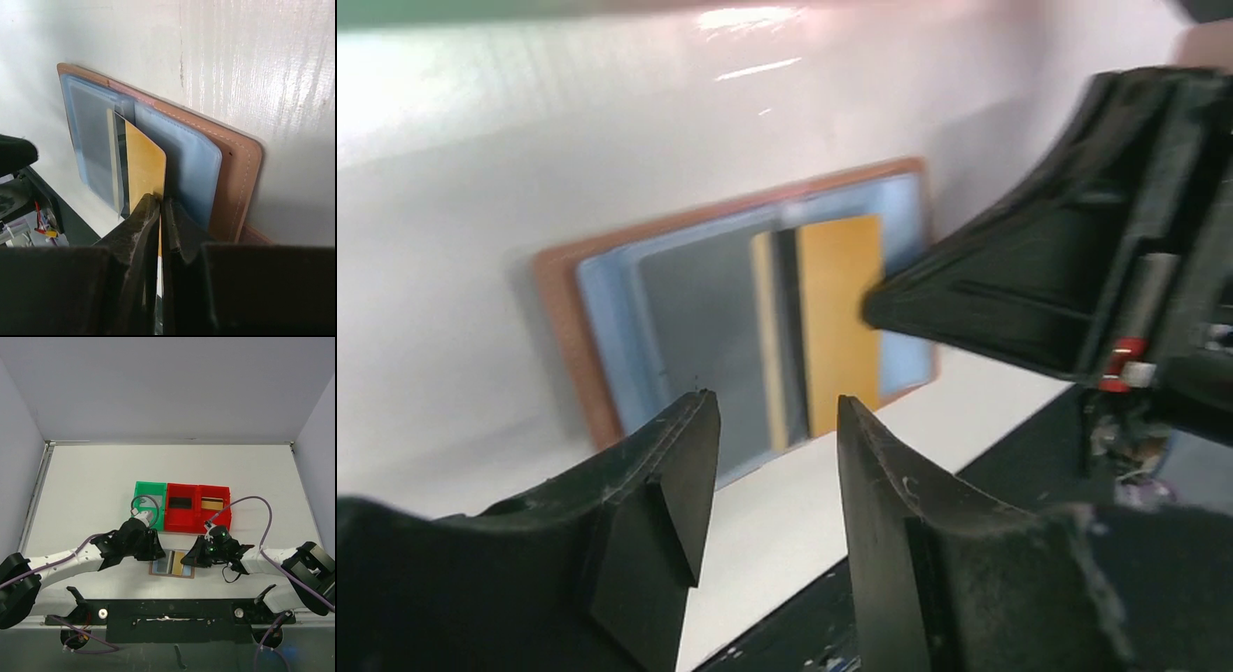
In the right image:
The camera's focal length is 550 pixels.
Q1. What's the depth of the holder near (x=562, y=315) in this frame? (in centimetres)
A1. 16.6cm

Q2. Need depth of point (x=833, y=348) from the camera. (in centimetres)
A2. 21.8cm

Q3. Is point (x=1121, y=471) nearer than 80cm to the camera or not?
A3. yes

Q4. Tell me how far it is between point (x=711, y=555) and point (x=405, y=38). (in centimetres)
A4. 19.4cm

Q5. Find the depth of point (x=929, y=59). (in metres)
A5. 0.216m

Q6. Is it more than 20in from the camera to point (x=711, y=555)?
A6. no

